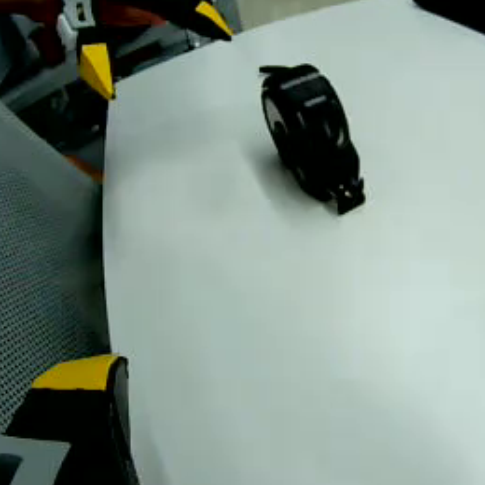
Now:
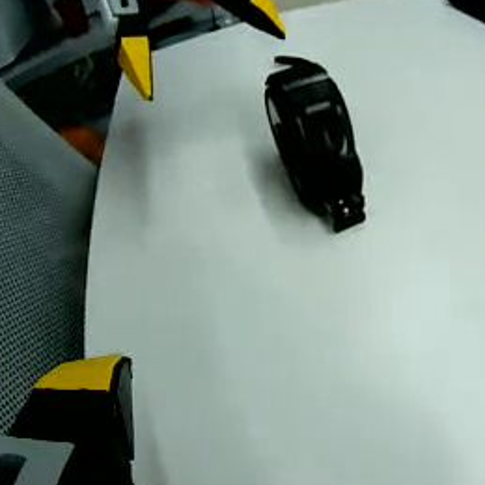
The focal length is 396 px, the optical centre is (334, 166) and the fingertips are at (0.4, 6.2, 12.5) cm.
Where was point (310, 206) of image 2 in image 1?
[313, 193]
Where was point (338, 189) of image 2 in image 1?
[338, 176]
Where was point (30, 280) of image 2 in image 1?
[43, 294]
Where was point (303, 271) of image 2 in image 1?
[305, 260]
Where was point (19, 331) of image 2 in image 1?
[37, 344]
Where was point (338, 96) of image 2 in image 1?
[331, 90]
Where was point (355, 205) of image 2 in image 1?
[355, 188]
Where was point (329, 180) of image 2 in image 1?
[328, 169]
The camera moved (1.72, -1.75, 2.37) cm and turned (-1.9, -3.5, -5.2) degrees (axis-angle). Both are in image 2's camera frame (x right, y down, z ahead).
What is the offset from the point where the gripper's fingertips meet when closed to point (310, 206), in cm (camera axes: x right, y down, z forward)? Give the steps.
Match in image 1: (313, 193)
Lens distortion: small
Without the rotation = (313, 193) rotated by (1.9, 3.5, 5.2) degrees = (335, 179)
Parallax in y = 179 - 206 = -27 px
Pixels from centre = 179 - 166 = 13 px
Depth = (focal length * move down - pixels from centre * move ahead) / parallax = (396 * (-1.75) - 13 * 2.37) / (-27) = (-693 - 30.81) / (-27) = -723.81 / (-27) = 26.8 cm
Right of the camera = (x - centre x) * depth / focal length = (310 - 334) * 26.8 / 396 = -1.6 cm
Down from the camera = (y - centre y) * depth / focal length = (206 - 166) * 26.8 / 396 = 2.7 cm
From the fingertips = (right, down, depth) - fingertips = (-1.6, 2.7, 26.8) - (0.4, 6.2, 12.5) = (-2.0, -3.5, 14.3) cm
Between the fingers? no
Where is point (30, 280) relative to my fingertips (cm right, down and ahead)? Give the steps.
Match in image 1: (43, 294)
Lens distortion: too large to triangulate
Estimated depth: about 22.9 cm
Right of the camera: about -23.4 cm
Down from the camera: about 8.8 cm
From the fingertips = (right, down, depth) - fingertips = (-23.4, 8.8, 22.9) - (0.4, 6.2, 12.5) = (-23.8, 2.6, 10.4) cm
Between the fingers? no
